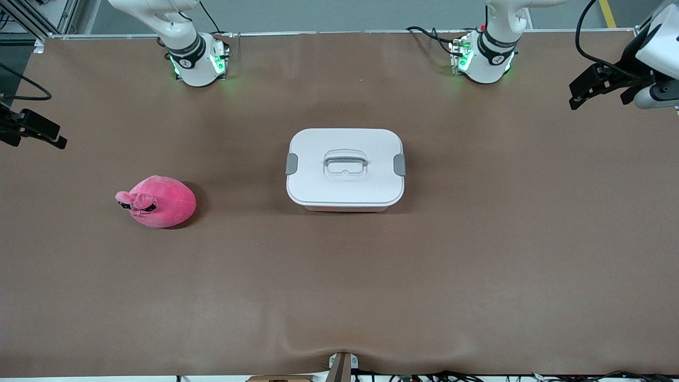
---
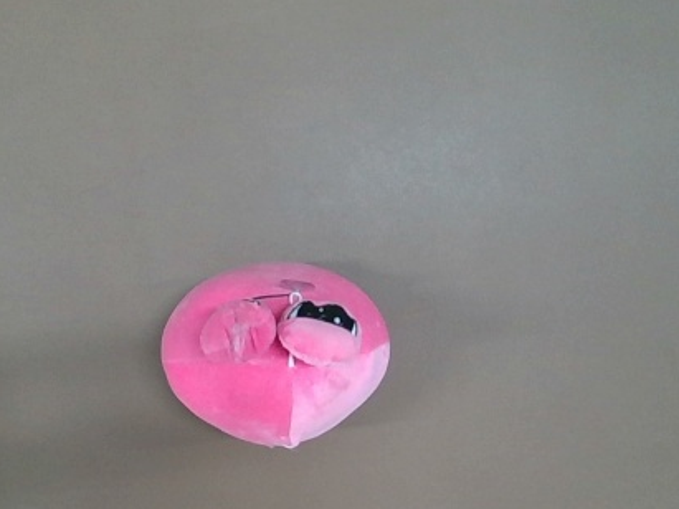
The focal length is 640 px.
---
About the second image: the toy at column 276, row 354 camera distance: 448 millimetres
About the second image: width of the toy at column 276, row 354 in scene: 162 millimetres
